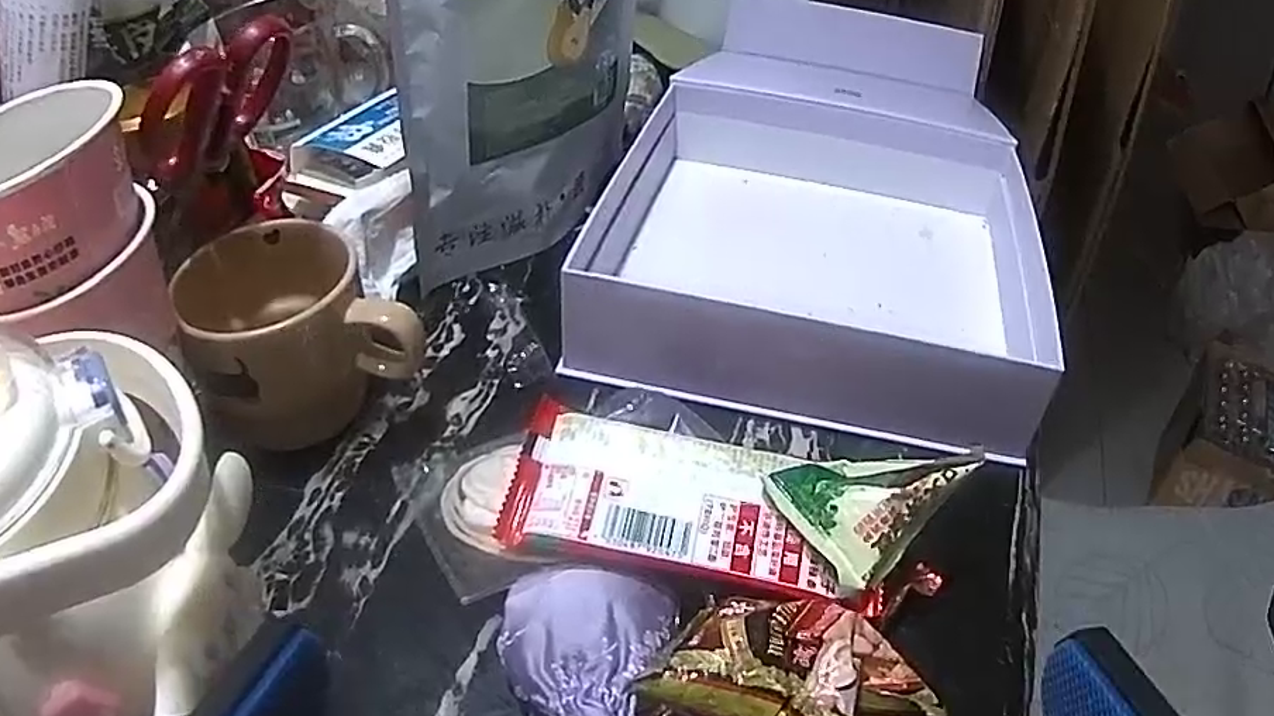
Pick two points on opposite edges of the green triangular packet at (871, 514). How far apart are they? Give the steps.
Physical size ~ 4.2 cm
Edge pixels: (870, 461), (874, 585)
Size in the image = sqrt((874 - 870)**2 + (585 - 461)**2) = 124 px
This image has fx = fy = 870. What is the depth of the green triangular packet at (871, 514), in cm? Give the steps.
Distance = focal length * physical size / size in the image = 870 * 4.2 / 124 = 29.5 cm
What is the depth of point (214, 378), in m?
0.31
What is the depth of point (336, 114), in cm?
49.9
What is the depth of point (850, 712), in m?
0.23
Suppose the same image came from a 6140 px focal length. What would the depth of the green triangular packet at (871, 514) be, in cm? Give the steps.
Distance = focal length * physical size / size in the image = 6140 * 4.2 / 124 = 208.0 cm
